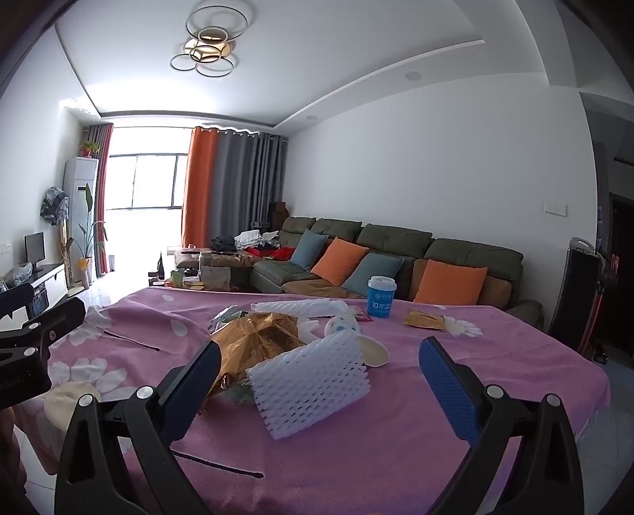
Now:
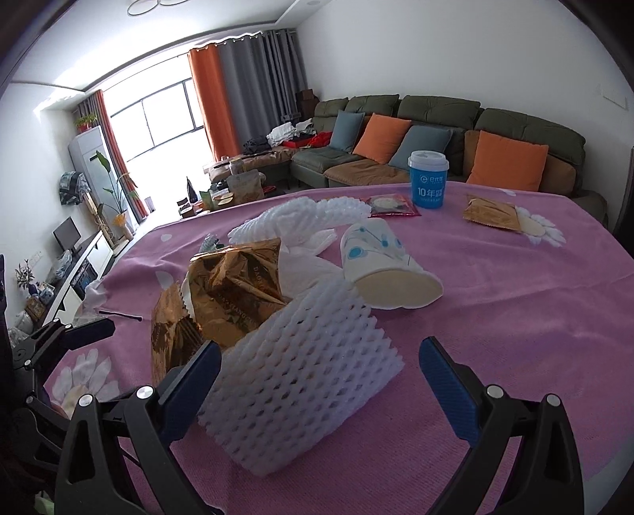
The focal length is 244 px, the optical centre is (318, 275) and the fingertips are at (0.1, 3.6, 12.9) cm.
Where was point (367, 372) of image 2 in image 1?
[351, 388]
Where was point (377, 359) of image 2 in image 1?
[358, 382]
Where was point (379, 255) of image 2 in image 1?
[355, 330]
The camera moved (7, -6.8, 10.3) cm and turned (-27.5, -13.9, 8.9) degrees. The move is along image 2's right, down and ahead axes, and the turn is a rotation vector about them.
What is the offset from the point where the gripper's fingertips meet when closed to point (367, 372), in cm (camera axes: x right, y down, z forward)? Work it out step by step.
Same point in image 1: (351, 388)
Lens distortion: small
Corrected for the turn = (351, 388) rotated by (27.5, 13.9, -8.9) degrees = (417, 256)
Shift in y = 256 - 372 = -116 px
Pixels from centre = 256 - 275 = -19 px
Depth = (focal length * move down - pixels from centre * move ahead) / shift = (244 * (-6.8) - (-19) * 10.3) / (-116) = (-1659.2 - (-195.7)) / (-116) = -1463.5 / (-116) = 12.6 cm
Right of the camera: about 2.7 cm
Down from the camera: about 5.4 cm
From the fingertips = (right, down, depth) - fingertips = (2.7, 5.4, 12.6) - (0.1, 3.6, 12.9) = (2.6, 1.8, -0.3) cm
Between the fingers? maybe
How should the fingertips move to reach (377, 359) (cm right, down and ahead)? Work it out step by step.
Same point in image 1: (358, 382)
Lens distortion: small
Corrected for the turn = (358, 382) rotated by (27.5, 13.9, -8.9) degrees = (425, 250)
Shift in y = 250 - 359 = -109 px
Pixels from centre = 250 - 275 = -25 px
Depth = (focal length * move down - pixels from centre * move ahead) / shift = (244 * (-6.8) - (-25) * 10.3) / (-109) = (-1659.2 - (-257.5)) / (-109) = -1401.7 / (-109) = 12.9 cm
Right of the camera: about 3.3 cm
Down from the camera: about 4.7 cm
From the fingertips = (right, down, depth) - fingertips = (3.3, 4.7, 12.9) - (0.1, 3.6, 12.9) = (3.2, 1.1, 0.0) cm
Between the fingers? maybe
